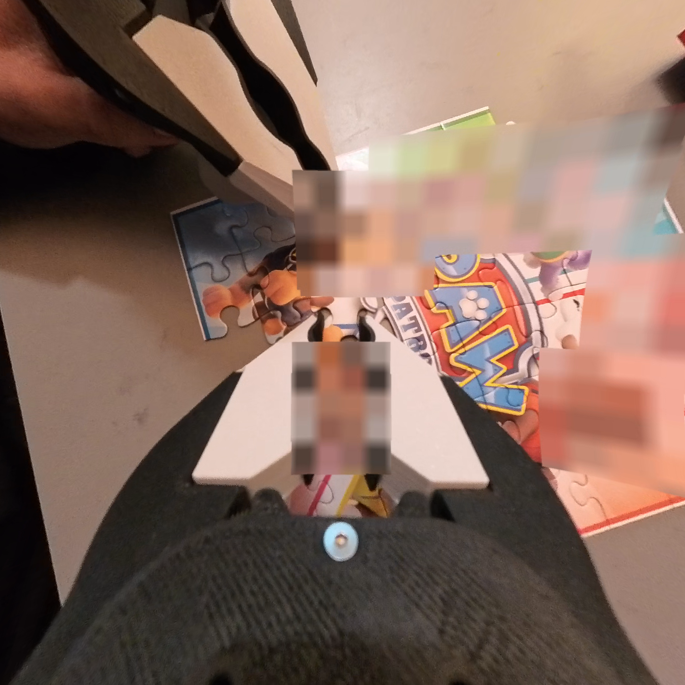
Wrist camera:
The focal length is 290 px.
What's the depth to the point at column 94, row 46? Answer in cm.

7.9 cm

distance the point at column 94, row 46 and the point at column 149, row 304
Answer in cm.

11.1 cm

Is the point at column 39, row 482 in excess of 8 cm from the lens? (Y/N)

Y

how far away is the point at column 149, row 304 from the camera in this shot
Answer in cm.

16.3 cm

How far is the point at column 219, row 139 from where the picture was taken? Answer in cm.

10.2 cm

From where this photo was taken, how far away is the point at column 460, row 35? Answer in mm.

176 mm

